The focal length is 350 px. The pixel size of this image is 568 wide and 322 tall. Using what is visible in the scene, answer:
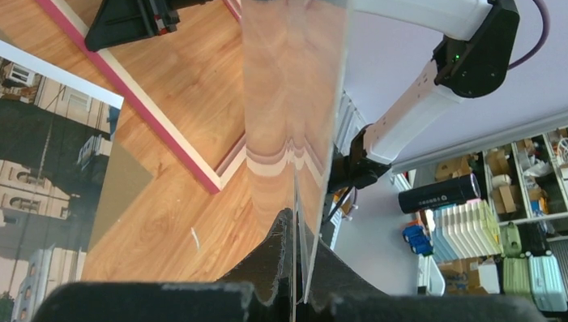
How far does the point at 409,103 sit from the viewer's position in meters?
0.528

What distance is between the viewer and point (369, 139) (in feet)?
2.020

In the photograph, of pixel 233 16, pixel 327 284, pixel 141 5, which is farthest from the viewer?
pixel 233 16

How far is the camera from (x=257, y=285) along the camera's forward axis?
7.2 cm

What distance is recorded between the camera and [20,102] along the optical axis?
353mm

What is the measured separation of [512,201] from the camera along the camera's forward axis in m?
3.871

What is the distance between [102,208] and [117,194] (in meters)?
0.023

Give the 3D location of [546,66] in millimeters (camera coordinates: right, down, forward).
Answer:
(578, -207, 750)

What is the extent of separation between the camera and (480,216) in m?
1.920

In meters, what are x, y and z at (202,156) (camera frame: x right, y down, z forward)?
(-0.117, -0.005, 0.510)

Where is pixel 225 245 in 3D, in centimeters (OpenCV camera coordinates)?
(-8.2, 11.9, 49.3)

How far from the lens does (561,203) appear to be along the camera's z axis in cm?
361.8

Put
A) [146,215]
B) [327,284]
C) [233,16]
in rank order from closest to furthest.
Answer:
[327,284] < [146,215] < [233,16]

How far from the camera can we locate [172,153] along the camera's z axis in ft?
1.557

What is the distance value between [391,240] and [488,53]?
1.962 feet

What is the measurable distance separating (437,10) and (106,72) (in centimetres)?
39.6

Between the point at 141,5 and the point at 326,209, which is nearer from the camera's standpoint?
the point at 141,5

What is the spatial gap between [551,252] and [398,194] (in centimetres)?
356.3

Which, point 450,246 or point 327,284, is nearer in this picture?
point 327,284

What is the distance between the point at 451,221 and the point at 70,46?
6.704ft

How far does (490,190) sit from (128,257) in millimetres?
4544

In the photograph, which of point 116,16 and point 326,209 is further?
point 326,209

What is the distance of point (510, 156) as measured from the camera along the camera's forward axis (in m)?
4.208
